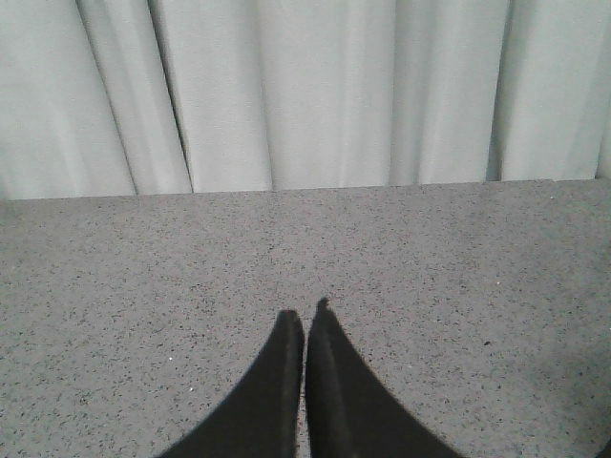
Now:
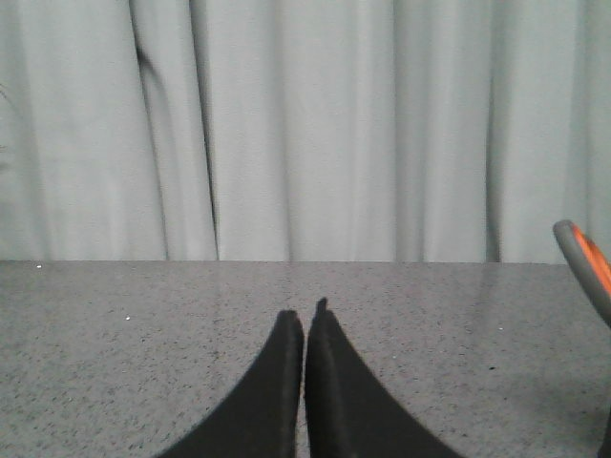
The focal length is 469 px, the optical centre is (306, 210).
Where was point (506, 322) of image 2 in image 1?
[504, 272]
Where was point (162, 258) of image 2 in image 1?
[130, 191]
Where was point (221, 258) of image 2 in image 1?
[196, 189]
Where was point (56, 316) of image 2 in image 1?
[18, 286]
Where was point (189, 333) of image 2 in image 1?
[165, 306]
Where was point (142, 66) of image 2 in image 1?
out of view
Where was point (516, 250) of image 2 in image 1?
[520, 167]
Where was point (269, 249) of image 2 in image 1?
[249, 179]
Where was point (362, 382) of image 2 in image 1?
on the gripper
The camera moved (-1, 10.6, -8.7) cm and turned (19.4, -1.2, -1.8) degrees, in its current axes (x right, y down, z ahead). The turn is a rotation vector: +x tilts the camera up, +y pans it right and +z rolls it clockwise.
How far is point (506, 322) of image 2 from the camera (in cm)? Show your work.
Same point in image 1: (504, 272)
Lens distortion: small
With the camera's turn undone = (504, 272) rotated by (-19.4, 1.2, 1.8) degrees = (534, 457)
Disparity in y = 457 - 322 = 135 px
Pixels from centre = 457 - 210 = 247 px
Depth = (focal length * move down - pixels from centre * move ahead) / disparity = (469 * 10.6 - 247 * (-8.7)) / 135 = (4971.4 - (-2148.9)) / 135 = 7120.3 / 135 = 52.7 cm
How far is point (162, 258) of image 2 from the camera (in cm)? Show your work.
Same point in image 1: (130, 191)
Lens distortion: small
With the camera's turn undone = (130, 191) rotated by (-19.4, 1.2, 1.8) degrees = (132, 348)
Disparity in y = 348 - 258 = 90 px
Pixels from centre = 348 - 210 = 138 px
Depth = (focal length * move down - pixels from centre * move ahead) / disparity = (469 * 10.6 - 138 * (-8.7)) / 90 = (4971.4 - (-1200.6)) / 90 = 6172 / 90 = 68.6 cm
